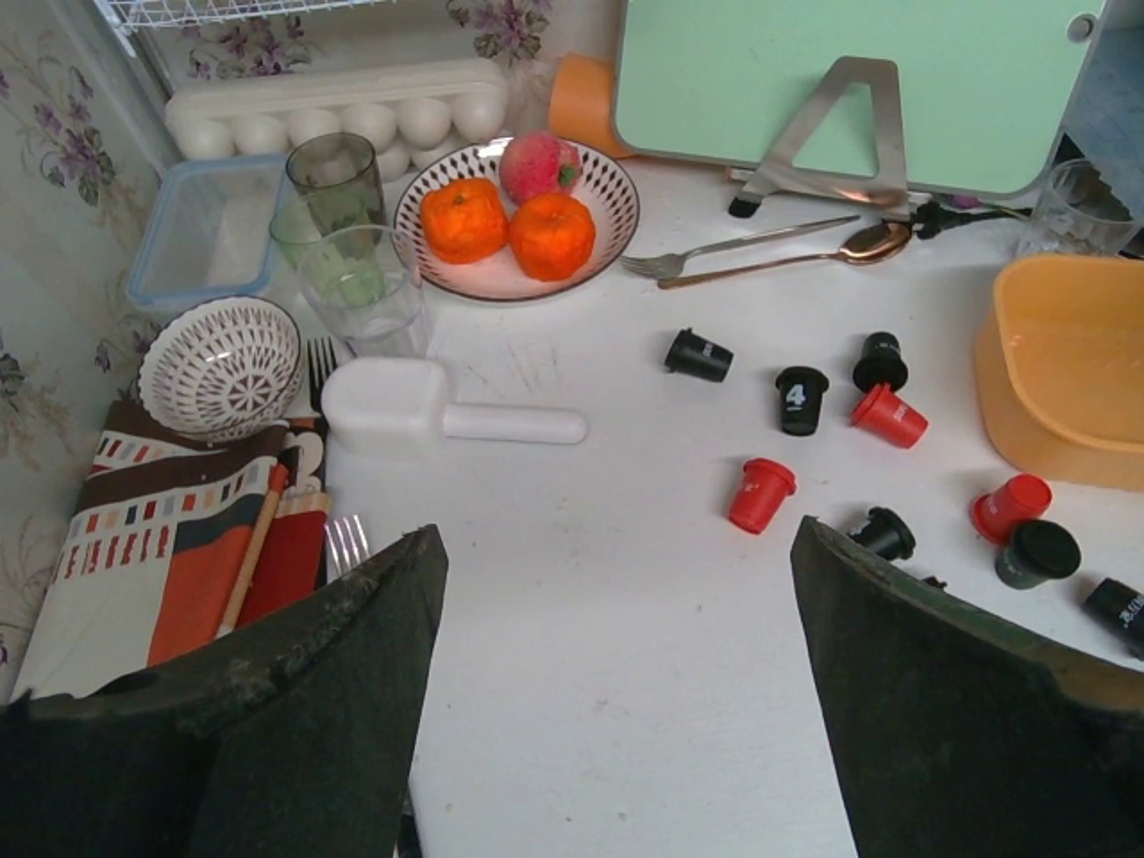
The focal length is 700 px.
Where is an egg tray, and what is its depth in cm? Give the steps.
Position in the image: (419, 111)
Edge pixels: (177, 141), (507, 112)
Span in the image = √((507 - 177)² + (141 - 112)²) = 331 px
Real span ≈ 28.5 cm
Distance from the camera = focal length × real span / span in the image = 700 × 28.5 / 331 = 60.3 cm
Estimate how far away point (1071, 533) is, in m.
0.44
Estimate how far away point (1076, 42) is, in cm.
49.4
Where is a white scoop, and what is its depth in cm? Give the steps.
Position in the image: (386, 406)
Edge pixels: (322, 408), (547, 408)
Span in the image = 547 - 322 = 225 px
Real span ≈ 15.6 cm
Distance from the camera = focal length × real span / span in the image = 700 × 15.6 / 225 = 48.5 cm
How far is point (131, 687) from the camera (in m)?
0.07
